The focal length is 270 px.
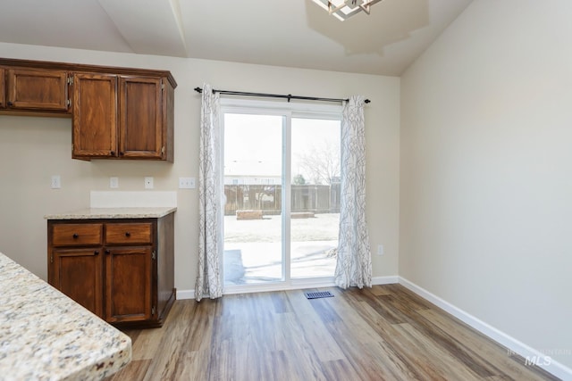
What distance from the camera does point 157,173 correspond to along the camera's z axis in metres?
2.82

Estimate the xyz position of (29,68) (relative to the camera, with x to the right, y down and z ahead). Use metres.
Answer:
(-2.25, -1.07, 2.33)

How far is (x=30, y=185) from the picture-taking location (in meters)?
2.62

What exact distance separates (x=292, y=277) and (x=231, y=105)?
214 centimetres

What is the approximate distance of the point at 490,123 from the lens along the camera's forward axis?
223 centimetres

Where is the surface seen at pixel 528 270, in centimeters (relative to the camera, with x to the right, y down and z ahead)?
(177, 59, 194)

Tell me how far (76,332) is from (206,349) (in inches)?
72.4

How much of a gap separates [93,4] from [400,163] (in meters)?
3.53

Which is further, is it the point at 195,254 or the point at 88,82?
the point at 195,254

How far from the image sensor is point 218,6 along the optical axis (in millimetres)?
2338

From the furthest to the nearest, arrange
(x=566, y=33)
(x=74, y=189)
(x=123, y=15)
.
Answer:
(x=74, y=189), (x=123, y=15), (x=566, y=33)

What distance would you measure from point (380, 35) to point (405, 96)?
2.85 feet

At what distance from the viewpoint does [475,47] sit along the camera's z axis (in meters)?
2.35

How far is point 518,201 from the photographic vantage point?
79.0 inches

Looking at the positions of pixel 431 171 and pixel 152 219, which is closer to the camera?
pixel 152 219

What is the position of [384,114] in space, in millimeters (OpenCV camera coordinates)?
(1244, -957, 3352)

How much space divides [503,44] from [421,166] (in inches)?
50.4

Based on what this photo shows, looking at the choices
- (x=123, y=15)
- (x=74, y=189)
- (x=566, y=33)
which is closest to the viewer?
(x=566, y=33)

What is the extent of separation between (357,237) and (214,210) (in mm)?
1711

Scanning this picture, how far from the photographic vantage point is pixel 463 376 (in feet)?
5.78

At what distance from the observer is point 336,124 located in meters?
3.33

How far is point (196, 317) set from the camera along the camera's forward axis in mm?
2508

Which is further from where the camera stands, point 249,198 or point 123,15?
point 249,198
